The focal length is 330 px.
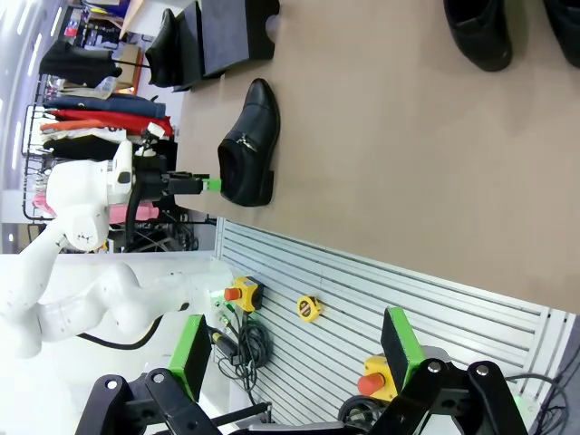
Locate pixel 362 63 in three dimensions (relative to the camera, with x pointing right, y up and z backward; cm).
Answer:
(11.7, 26.0, -48.3)

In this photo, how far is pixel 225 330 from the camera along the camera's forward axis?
1041mm

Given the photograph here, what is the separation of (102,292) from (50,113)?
1241mm

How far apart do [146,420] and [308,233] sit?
0.498m

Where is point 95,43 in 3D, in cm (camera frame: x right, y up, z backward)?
(-312.5, 292.8, -408.7)

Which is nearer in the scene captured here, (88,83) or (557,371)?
(557,371)

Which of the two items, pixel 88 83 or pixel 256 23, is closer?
pixel 256 23

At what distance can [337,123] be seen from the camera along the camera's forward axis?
52.9 centimetres

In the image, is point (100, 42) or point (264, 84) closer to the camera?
point (264, 84)

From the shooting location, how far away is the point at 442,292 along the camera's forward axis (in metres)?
0.519

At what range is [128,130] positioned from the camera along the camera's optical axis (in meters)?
1.670

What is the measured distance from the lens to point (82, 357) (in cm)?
146.3

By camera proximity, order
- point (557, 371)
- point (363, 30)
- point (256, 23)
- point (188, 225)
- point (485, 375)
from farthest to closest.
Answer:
point (188, 225) > point (256, 23) > point (363, 30) > point (557, 371) > point (485, 375)

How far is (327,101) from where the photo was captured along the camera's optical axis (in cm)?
54.5

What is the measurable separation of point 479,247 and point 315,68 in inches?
16.60

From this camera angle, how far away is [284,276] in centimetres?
85.4

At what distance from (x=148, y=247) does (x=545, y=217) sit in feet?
11.811

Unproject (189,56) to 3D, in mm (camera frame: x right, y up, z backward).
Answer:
(-283, 478, -826)

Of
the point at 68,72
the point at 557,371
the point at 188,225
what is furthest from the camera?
the point at 188,225

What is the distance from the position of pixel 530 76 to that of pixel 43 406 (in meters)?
2.287

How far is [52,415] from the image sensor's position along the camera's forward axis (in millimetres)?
1300

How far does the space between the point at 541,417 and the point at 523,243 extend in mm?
317

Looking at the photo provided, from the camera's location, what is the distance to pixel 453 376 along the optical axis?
0.096 metres
